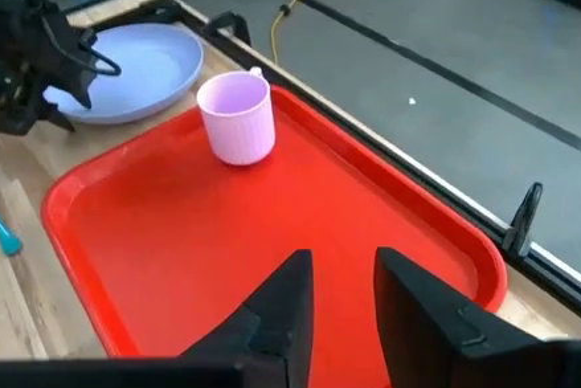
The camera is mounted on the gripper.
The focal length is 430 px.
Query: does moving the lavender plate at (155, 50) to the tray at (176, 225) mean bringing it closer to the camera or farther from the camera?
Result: closer
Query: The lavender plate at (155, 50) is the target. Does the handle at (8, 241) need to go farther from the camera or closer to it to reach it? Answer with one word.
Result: farther
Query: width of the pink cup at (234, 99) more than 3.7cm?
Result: yes
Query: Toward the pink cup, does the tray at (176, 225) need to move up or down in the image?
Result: up
